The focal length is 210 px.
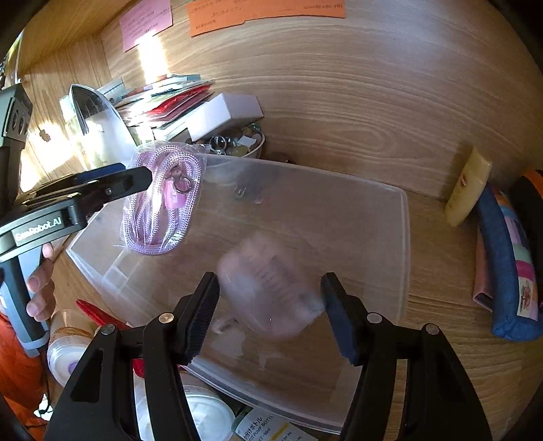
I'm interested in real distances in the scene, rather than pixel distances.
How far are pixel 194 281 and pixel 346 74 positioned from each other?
0.858ft

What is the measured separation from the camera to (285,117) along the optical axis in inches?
9.25

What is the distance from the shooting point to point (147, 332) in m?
0.06

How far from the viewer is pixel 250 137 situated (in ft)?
0.78

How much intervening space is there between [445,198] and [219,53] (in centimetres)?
36.1

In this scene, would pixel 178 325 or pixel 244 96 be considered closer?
pixel 178 325

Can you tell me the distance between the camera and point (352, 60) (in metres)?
0.16

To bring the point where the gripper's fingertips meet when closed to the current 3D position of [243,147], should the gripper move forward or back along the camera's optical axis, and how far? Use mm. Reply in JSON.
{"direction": "forward", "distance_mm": 94}

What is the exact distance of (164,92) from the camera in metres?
0.19

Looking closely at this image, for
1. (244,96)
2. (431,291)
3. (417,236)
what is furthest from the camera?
(244,96)

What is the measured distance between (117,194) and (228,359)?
0.463 ft

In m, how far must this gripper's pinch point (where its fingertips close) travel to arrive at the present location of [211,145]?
0.16

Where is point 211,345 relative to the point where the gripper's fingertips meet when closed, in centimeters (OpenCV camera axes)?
(-4.7, 6.0, 1.5)

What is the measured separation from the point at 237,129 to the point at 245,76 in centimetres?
7.1

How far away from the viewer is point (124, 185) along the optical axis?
105mm

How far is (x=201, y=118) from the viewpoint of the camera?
0.19 meters

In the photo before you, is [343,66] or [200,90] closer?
[343,66]

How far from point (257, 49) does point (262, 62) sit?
2.0 cm

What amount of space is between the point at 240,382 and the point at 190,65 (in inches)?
13.90

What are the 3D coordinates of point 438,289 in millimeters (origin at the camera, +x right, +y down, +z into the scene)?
(167, 63, 149)

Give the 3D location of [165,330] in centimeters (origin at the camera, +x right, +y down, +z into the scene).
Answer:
(-3.9, 3.9, 6.4)

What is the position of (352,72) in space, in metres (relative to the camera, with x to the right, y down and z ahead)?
(0.089, -0.163, 0.166)

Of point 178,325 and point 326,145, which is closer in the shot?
point 178,325

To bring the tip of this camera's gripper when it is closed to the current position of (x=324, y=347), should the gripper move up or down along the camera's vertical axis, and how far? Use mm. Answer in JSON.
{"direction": "down", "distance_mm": 57}

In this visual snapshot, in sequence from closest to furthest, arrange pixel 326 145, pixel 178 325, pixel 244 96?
pixel 178 325
pixel 244 96
pixel 326 145

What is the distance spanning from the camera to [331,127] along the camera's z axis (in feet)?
0.74

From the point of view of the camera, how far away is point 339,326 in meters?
0.08
